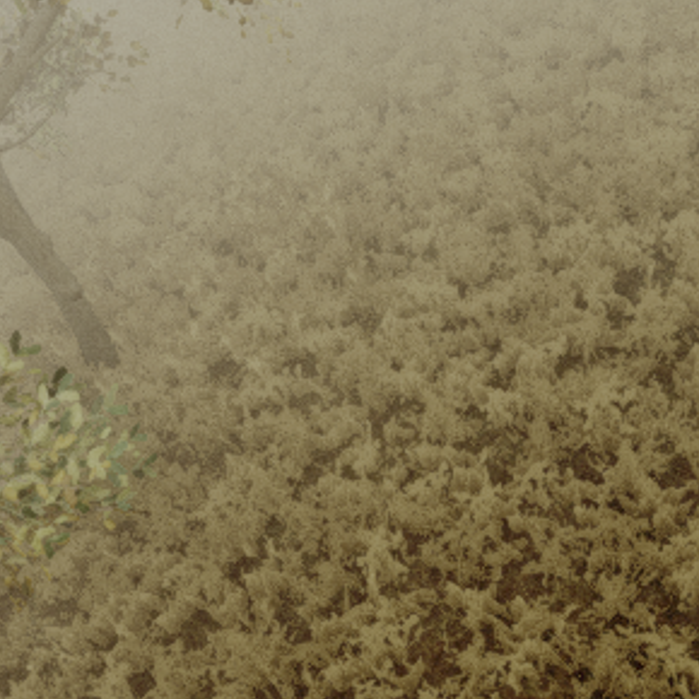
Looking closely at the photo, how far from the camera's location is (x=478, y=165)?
10.3 meters

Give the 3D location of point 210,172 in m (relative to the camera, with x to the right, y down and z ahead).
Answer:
(-2.26, -2.87, 12.27)

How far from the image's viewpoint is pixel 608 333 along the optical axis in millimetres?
8201

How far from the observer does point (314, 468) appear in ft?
27.4

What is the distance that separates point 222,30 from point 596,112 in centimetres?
955

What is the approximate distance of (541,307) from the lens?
341 inches

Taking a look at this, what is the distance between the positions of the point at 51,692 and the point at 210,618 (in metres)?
1.54

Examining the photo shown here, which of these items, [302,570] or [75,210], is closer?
[302,570]

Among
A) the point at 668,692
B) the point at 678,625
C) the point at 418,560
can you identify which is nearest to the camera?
the point at 668,692

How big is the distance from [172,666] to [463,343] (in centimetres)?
453

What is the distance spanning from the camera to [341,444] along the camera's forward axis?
846 centimetres

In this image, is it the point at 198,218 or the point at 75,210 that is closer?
the point at 198,218

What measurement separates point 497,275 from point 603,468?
9.69 ft

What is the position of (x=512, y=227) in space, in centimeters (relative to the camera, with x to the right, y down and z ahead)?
(200, -153, 975)

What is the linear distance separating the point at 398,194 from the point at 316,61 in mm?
4783

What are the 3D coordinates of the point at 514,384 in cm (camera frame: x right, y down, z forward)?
(168, 35, 808)

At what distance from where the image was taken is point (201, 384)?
9.35 metres

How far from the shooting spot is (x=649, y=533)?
22.6 feet

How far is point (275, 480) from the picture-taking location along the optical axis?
7898 mm

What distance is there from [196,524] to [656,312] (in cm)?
524

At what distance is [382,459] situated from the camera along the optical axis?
812cm

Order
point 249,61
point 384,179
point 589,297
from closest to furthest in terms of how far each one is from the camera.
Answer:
1. point 589,297
2. point 384,179
3. point 249,61

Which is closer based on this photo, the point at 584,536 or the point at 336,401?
the point at 584,536
